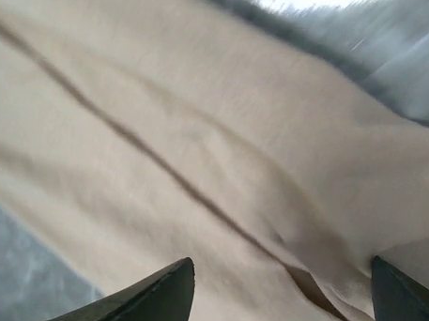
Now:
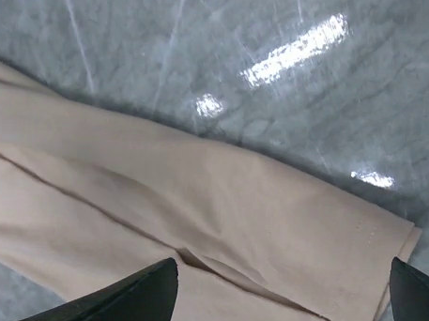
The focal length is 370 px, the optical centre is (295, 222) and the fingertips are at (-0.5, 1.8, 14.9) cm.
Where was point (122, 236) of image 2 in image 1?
[199, 221]
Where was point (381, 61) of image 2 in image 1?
out of view
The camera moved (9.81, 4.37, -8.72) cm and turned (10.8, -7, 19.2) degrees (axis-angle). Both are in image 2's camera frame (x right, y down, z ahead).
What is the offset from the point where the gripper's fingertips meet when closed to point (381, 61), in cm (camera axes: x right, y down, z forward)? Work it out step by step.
Same point in image 1: out of view, so can't triangulate
Depth ≈ 15.6 cm
Right of the camera = (x - centre x) * depth / focal length = (381 - 295) * 15.6 / 370 = 3.6 cm
Down from the camera = (y - centre y) * depth / focal length = (61 - 222) * 15.6 / 370 = -6.8 cm
Offset = (right, down, depth) - fingertips = (3.6, -6.8, 15.6) - (-0.5, 1.8, 14.9) = (4.1, -8.6, 0.7) cm
If I closed now, would that point be between the fingertips? no
